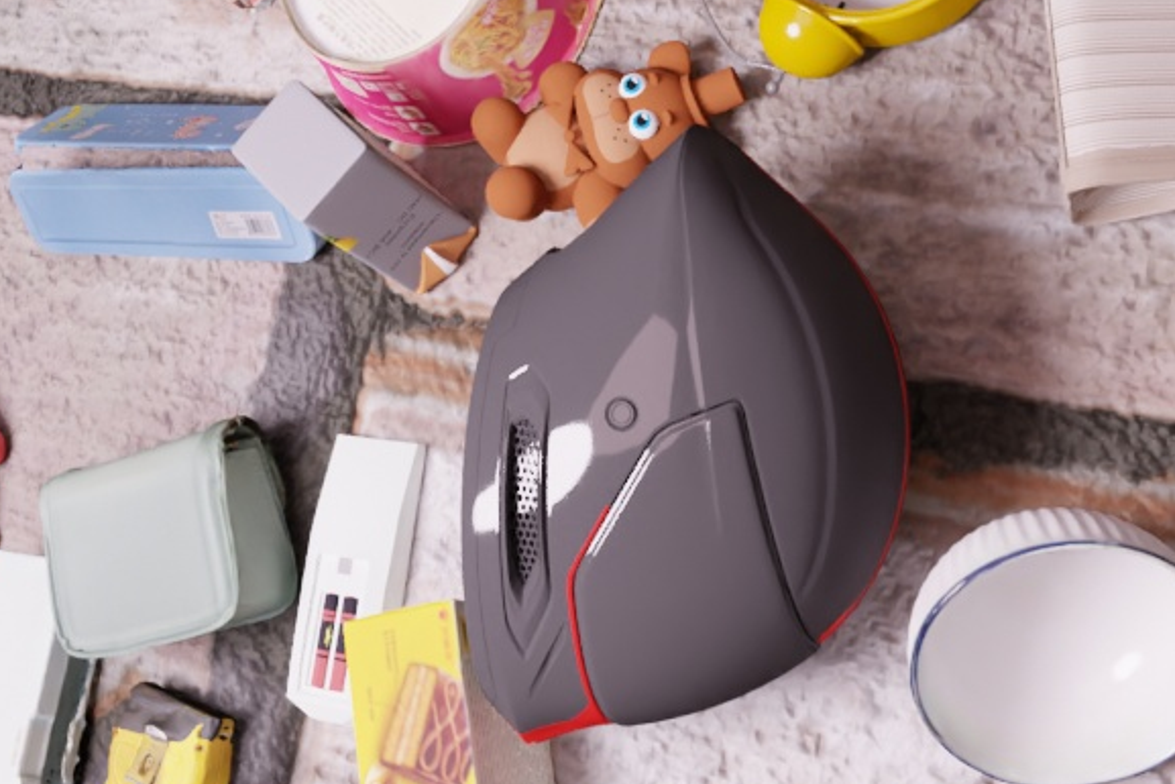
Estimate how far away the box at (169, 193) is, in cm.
106.7
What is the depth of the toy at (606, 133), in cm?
90.8
